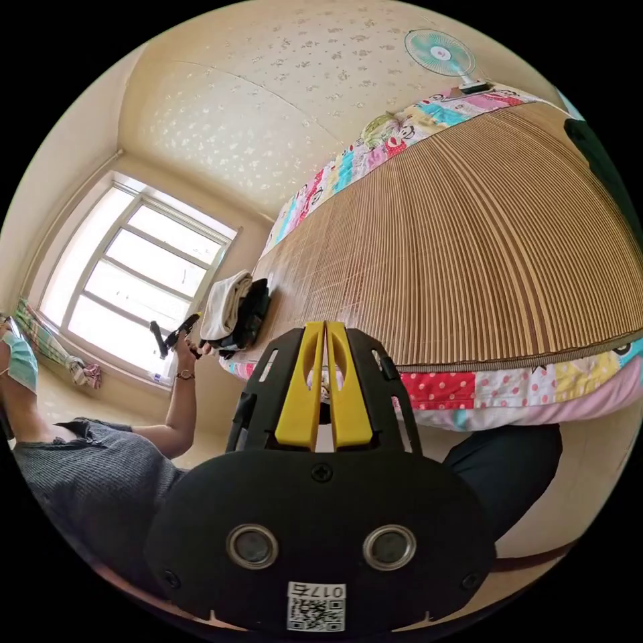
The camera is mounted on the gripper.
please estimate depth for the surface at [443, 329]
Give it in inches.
9.3 inches
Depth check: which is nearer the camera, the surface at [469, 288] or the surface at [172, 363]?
The surface at [469, 288]
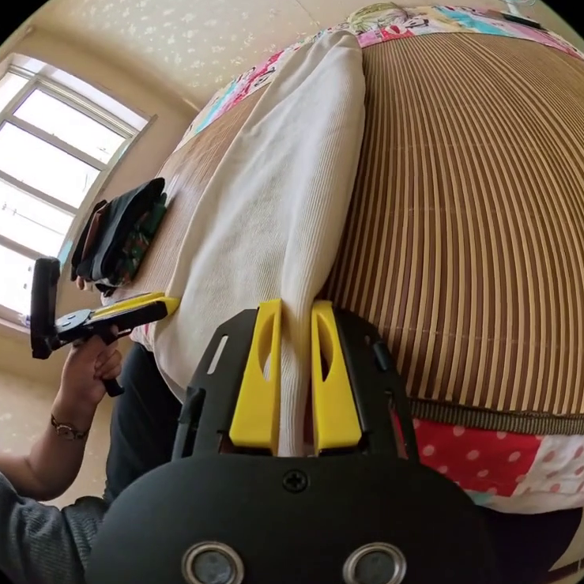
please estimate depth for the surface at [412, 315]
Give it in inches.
5.0 inches
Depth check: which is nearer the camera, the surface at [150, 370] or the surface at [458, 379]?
The surface at [458, 379]
